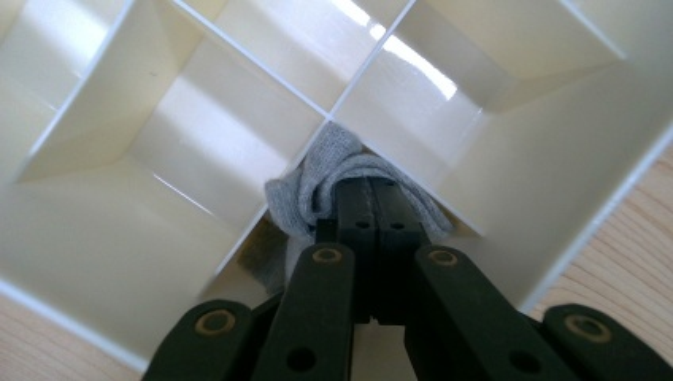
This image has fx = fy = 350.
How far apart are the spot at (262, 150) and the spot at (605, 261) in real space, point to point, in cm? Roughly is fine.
17 centimetres
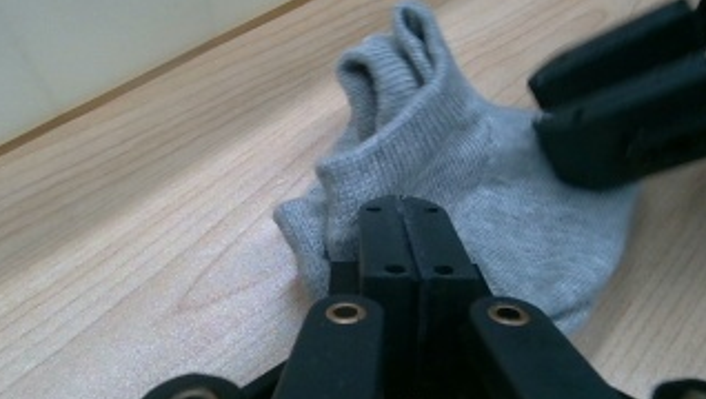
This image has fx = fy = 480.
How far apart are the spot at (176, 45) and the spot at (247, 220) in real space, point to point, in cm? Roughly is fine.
7 centimetres
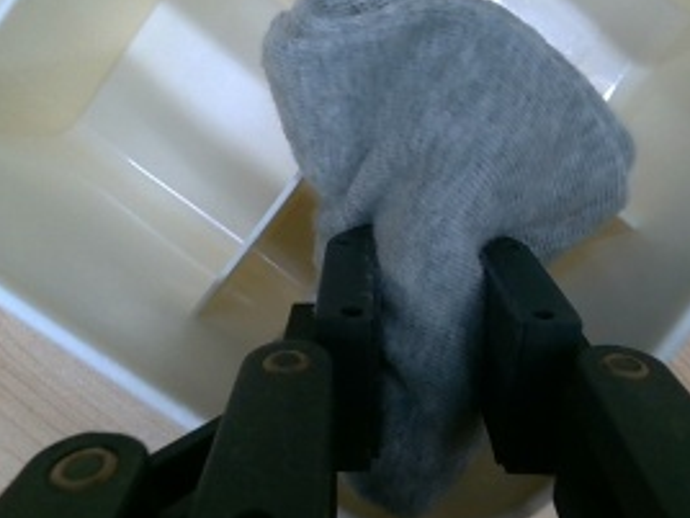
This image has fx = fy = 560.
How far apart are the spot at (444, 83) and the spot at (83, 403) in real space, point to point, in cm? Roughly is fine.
14 centimetres
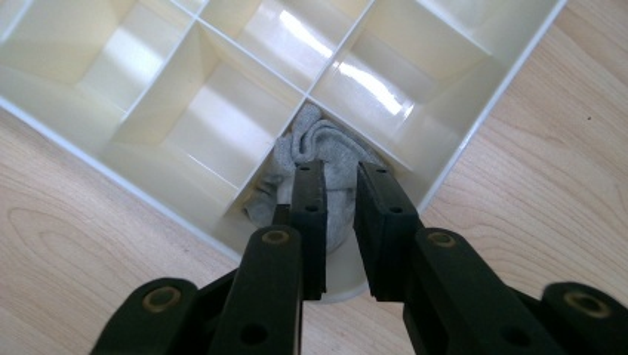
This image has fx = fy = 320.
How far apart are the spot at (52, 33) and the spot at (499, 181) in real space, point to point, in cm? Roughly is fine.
25 centimetres
